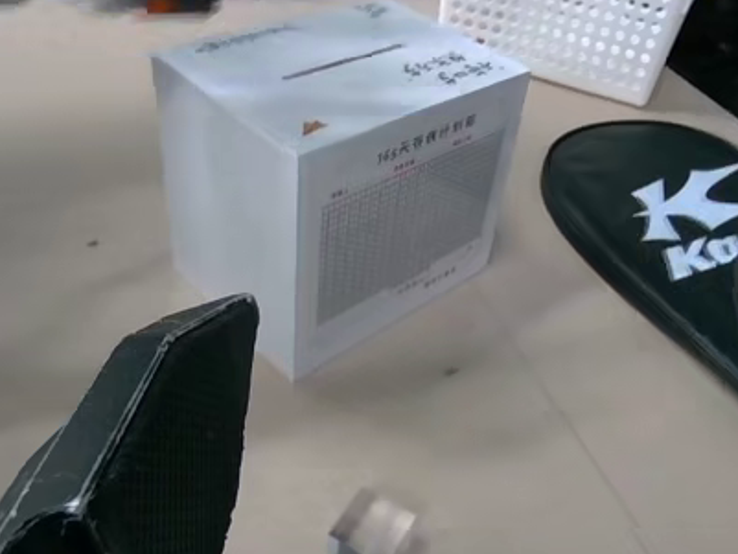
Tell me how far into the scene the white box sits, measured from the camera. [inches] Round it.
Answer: Somewhere near 13 inches.
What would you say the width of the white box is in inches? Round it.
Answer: Around 8 inches, I'd say.
